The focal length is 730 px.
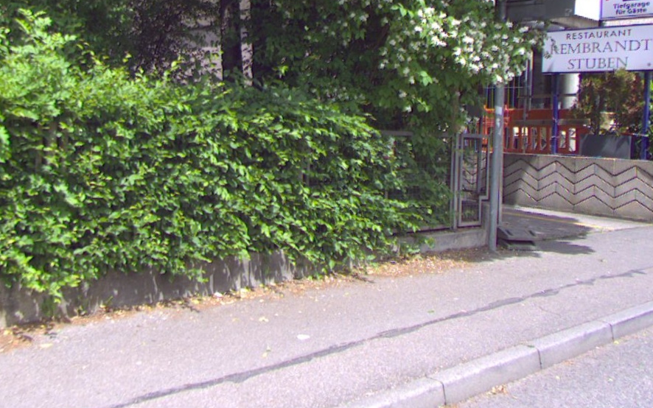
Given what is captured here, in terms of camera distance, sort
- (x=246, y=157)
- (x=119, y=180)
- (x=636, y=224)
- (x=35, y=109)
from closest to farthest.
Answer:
(x=35, y=109)
(x=119, y=180)
(x=246, y=157)
(x=636, y=224)

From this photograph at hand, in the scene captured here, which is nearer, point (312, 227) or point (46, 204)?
point (46, 204)

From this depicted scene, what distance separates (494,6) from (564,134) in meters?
5.53

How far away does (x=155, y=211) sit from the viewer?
501 centimetres

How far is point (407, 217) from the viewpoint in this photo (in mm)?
7278

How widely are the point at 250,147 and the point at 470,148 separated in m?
3.21

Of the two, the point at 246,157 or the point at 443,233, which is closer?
the point at 246,157

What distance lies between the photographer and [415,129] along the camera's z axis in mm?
7288

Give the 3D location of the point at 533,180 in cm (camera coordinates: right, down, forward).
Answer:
(336, -43, 1307)

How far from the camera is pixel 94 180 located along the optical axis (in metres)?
4.72

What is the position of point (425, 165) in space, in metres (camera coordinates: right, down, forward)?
(0.96, -0.39, 7.64)

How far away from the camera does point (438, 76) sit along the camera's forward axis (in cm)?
720

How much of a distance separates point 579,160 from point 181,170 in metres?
8.92

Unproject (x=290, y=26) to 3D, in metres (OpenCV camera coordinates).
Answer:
(-0.35, -1.73, 7.34)

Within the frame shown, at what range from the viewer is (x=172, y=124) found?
16.4 feet

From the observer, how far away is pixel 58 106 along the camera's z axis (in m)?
4.41

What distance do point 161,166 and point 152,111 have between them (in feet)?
1.29

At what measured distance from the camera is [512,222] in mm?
10380

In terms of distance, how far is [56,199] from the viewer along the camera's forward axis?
177 inches

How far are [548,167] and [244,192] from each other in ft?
27.6

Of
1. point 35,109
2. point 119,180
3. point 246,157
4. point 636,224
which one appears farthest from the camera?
point 636,224

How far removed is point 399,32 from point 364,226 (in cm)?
175

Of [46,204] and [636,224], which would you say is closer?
[46,204]
